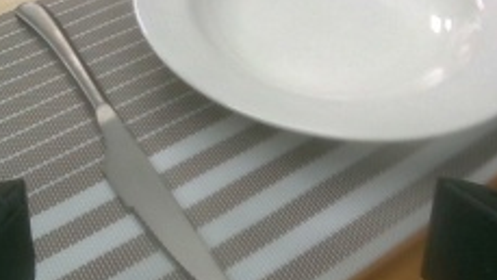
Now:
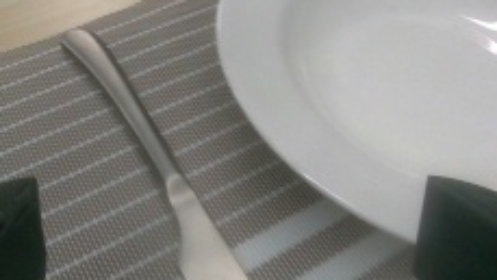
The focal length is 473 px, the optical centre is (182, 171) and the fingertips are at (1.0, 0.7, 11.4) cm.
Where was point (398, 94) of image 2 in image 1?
[288, 32]
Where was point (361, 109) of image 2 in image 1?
[259, 45]
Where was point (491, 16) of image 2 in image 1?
out of view
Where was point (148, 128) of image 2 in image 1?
[85, 74]
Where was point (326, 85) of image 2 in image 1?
[230, 29]
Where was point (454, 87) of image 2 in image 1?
[331, 21]
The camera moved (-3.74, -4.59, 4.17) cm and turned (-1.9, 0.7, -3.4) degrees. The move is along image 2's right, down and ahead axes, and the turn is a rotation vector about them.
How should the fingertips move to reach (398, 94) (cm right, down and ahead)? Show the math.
Match in image 1: (288, 32)
Lens distortion: small
With the camera's turn undone = (288, 32) rotated by (1.9, -0.7, 3.4) degrees = (292, 22)
Parallax in x = 292 − 398 = -106 px
Pixels from centre = 292 − 182 = 110 px
Depth = (focal length × move right − pixels from centre × move ahead) ÷ parallax = (473 × (-3.74) − 110 × 4.17) ÷ (-106) = (-1769.02 − 458.7) ÷ (-106) = -2227.72 ÷ (-106) = 21.0 cm
Right of the camera = (x − centre x) × depth ÷ focal length = (398 − 182) × 21.0 ÷ 473 = 9.6 cm
Down from the camera = (y − centre y) × depth ÷ focal length = (94 − 171) × 21.0 ÷ 473 = -3.4 cm
Offset = (right, down, depth) − fingertips = (9.6, -3.4, 21.0) − (1.0, 0.7, 11.4) = (8.6, -4.1, 9.6) cm
If I closed now, would that point be between the fingertips? no
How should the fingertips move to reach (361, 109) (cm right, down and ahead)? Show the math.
Match in image 1: (259, 45)
Lens distortion: small
With the camera's turn undone = (259, 45) rotated by (1.9, -0.7, 3.4) degrees = (262, 33)
Parallax in x = 262 − 361 = -99 px
Pixels from centre = 262 − 182 = 80 px
Depth = (focal length × move right − pixels from centre × move ahead) ÷ parallax = (473 × (-3.74) − 80 × 4.17) ÷ (-99) = (-1769.02 − 333.6) ÷ (-99) = -2102.62 ÷ (-99) = 21.2 cm
Right of the camera = (x − centre x) × depth ÷ focal length = (361 − 182) × 21.2 ÷ 473 = 8.0 cm
Down from the camera = (y − centre y) × depth ÷ focal length = (109 − 171) × 21.2 ÷ 473 = -2.8 cm
Offset = (right, down, depth) − fingertips = (8.0, -2.8, 21.2) − (1.0, 0.7, 11.4) = (7.0, -3.5, 9.8) cm
If I closed now, would that point be between the fingertips? no
